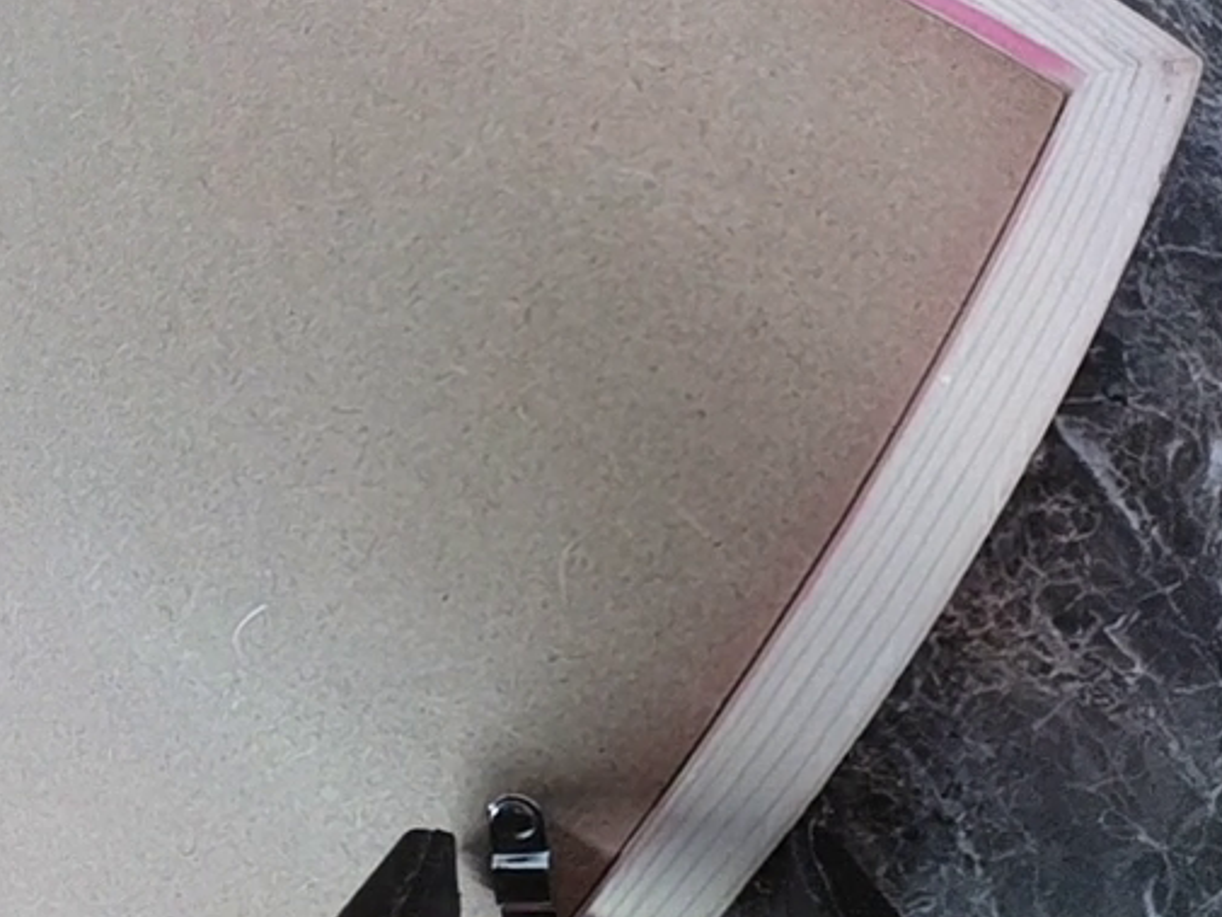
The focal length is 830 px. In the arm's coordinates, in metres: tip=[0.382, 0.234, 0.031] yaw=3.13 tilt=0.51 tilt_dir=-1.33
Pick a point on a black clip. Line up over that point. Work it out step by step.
Black clip: pixel (519, 831)
Spot straight below the gripper: (623, 844)
Gap right in the picture ≈ -0.014 m
Gap up in the picture ≈ 0.002 m
Picture right, in the arm's axes = (cos(yaw), sin(yaw)) = (cos(3.13), sin(3.13)) = (-1.000, 0.012)
Picture up, in the arm's axes = (-sin(yaw), cos(yaw)) = (-0.012, -1.000)
Move = gap right × picture right + gap up × picture up = -0.014 × (-1.000, 0.012) + 0.002 × (-0.012, -1.000) = (0.014, -0.002) m
Goal = tip + move = (0.382, 0.234) + (0.014, -0.002) = (0.396, 0.232) m
Length of the move = √(0.014² + (-0.002)²) = 0.014 m
Lined up to begin with (within 0.02 m)? 0.014 < 0.02, so yes
